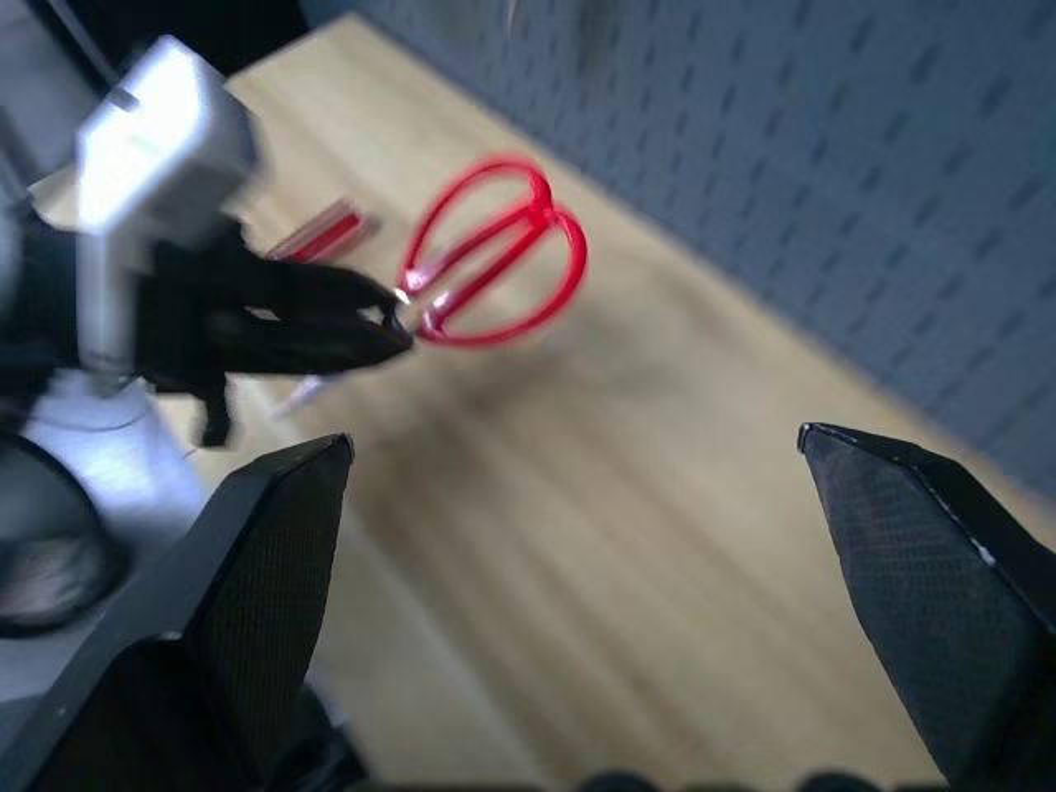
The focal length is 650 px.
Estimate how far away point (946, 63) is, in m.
0.204
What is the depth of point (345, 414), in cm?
35.0
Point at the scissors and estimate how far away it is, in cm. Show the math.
Pixel: (537, 215)
Edges: (417, 312), (561, 206)
Span in pixels = sqrt((561 - 417)^2 + (312 - 206)^2) = 179 px
True span ≈ 7.7 cm
Depth = focal length * true span / span in pixels = 650 * 7.7 / 179 = 28.0 cm
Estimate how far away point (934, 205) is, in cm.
23.7
